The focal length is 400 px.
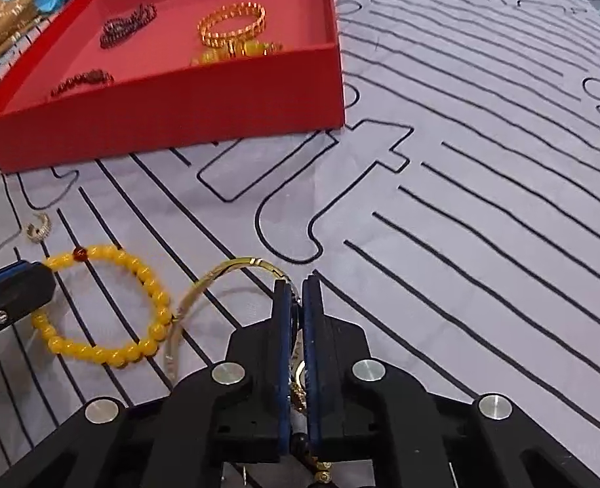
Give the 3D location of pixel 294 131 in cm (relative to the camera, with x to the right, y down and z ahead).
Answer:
(-0.3, -5.8, 20.5)

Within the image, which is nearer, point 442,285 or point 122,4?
point 442,285

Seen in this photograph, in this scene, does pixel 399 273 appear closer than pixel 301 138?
Yes

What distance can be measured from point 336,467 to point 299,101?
0.159m

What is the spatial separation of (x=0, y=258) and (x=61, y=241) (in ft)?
0.163

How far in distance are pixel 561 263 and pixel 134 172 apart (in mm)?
219

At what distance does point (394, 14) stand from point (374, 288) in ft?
0.738

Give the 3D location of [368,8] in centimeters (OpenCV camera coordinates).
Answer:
(5.5, -18.3, 27.7)

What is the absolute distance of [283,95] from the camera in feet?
0.603

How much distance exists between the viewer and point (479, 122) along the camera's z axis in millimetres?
195

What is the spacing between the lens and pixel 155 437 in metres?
0.063

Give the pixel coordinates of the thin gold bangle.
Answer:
(221, 270)

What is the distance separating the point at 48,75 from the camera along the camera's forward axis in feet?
0.892

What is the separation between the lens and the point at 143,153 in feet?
0.717

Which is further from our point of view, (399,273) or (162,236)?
(162,236)

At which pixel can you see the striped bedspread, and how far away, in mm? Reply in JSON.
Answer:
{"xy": [524, 224], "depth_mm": 160}

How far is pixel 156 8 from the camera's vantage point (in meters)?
0.337

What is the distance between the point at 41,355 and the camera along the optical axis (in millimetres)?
160

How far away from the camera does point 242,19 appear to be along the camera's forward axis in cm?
29.2
